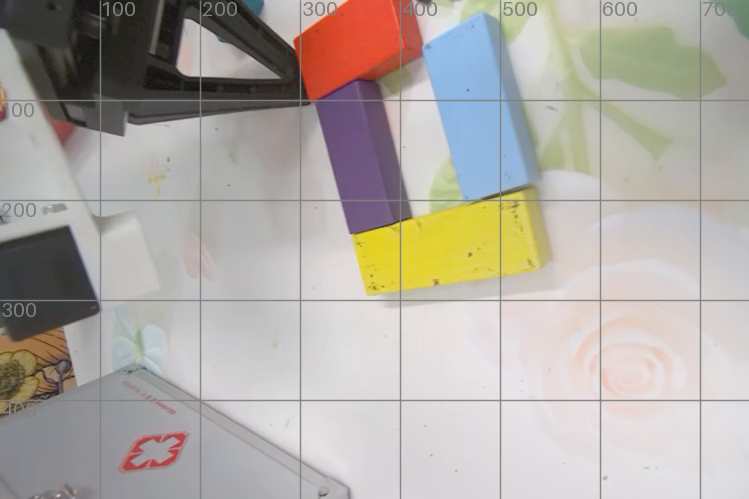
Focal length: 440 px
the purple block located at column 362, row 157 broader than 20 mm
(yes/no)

Yes

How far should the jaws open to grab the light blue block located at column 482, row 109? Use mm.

31

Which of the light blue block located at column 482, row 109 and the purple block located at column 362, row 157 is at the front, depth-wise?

light blue block

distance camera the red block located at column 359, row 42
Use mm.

191

